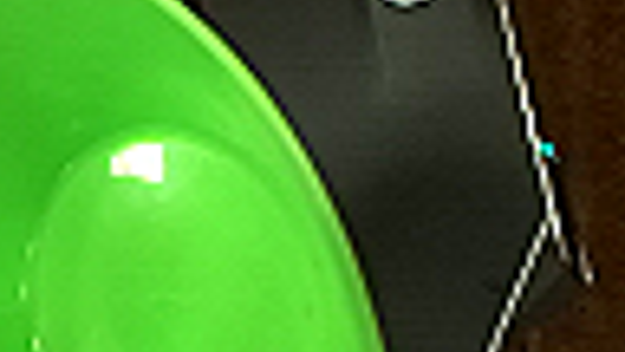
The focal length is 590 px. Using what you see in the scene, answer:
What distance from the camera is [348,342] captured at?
0.350ft

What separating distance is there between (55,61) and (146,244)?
2.24 inches

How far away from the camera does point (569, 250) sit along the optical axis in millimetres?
437

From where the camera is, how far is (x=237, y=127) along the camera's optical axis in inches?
5.25

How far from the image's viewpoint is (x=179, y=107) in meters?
0.149

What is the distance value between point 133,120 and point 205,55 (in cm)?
5.8

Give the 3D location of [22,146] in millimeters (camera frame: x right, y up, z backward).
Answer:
(-90, 9, -176)

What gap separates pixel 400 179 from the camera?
43.3 cm

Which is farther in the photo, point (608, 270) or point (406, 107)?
point (608, 270)

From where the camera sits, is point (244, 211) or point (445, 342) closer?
point (244, 211)

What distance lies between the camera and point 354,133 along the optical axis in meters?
0.448

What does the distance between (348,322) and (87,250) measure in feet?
0.344

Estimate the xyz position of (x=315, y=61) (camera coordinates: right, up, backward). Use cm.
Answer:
(0.2, 9.2, -47.6)

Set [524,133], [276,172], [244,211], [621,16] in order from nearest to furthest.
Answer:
[276,172]
[244,211]
[524,133]
[621,16]

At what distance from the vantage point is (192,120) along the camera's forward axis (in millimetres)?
151

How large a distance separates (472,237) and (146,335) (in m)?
0.295

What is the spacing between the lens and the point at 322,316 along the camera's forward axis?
13.3cm

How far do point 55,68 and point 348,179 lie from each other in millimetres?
311

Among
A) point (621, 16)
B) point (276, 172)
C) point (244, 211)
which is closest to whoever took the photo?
point (276, 172)

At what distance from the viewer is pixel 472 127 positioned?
0.419 metres

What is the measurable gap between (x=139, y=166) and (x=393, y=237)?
28.8 cm

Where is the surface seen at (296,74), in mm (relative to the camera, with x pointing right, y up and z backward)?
(-14, 83, -486)

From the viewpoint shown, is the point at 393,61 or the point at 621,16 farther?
the point at 621,16
